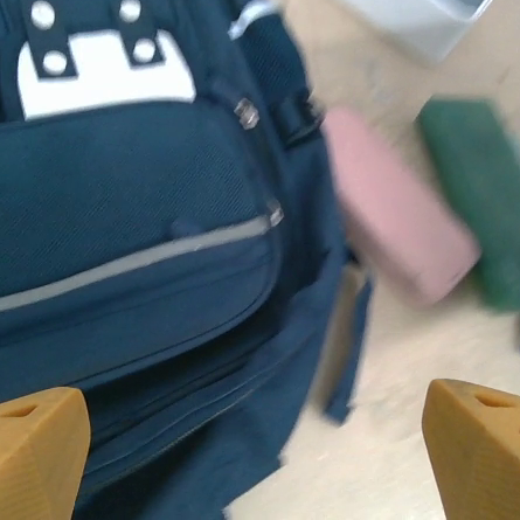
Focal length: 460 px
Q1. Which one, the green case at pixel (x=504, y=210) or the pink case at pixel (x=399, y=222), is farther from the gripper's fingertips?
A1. the green case

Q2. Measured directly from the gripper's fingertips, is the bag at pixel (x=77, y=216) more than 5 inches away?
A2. yep

